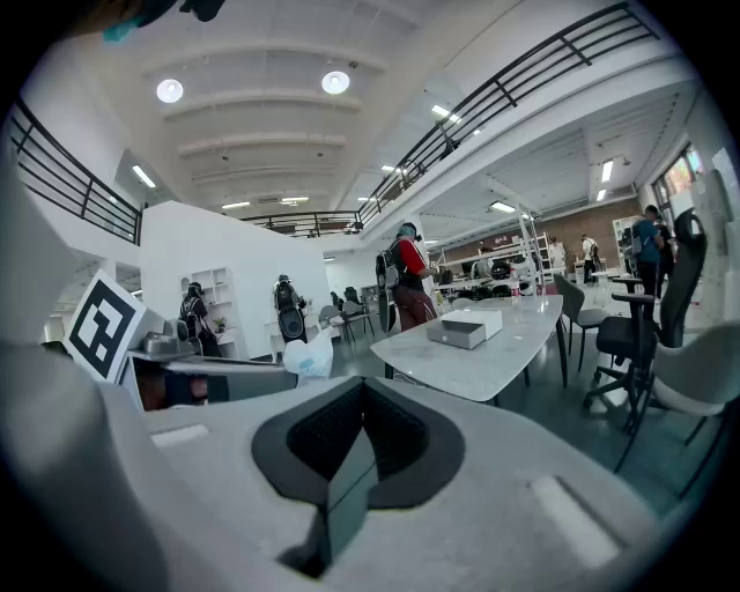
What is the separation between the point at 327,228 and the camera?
18.342 feet

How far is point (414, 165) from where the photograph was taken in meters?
3.372

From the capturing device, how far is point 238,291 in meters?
2.808

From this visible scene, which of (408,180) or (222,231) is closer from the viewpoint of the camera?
(222,231)

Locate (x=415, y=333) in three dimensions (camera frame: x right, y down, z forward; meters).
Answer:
(0.264, 0.233, 0.914)

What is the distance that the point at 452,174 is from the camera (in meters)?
2.363

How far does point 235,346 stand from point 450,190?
4.530m

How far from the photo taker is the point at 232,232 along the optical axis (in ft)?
9.270

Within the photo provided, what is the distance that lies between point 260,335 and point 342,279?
141.98 inches

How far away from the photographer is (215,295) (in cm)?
257.3

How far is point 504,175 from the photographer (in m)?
2.438

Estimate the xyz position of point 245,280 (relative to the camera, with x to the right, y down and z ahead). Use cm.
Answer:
(-228.6, -19.6, 290.6)

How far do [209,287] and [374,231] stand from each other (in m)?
4.348

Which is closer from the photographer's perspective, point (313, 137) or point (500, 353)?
point (500, 353)

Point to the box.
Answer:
(463, 330)

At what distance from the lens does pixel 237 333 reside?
2.604m

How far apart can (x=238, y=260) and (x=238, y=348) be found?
1.618m

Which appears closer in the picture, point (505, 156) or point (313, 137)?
point (505, 156)
